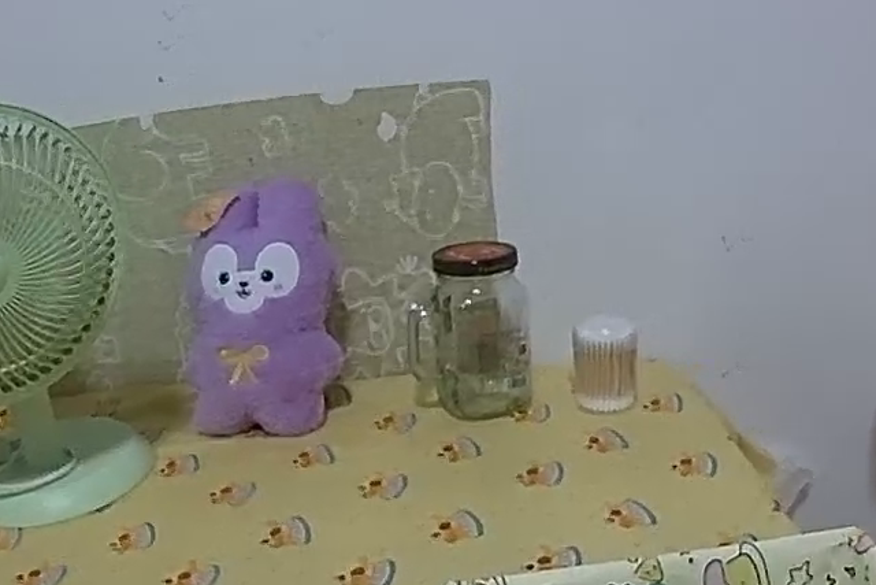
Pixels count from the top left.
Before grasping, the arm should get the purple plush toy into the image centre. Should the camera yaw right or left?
Left.
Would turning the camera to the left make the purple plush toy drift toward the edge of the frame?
No.
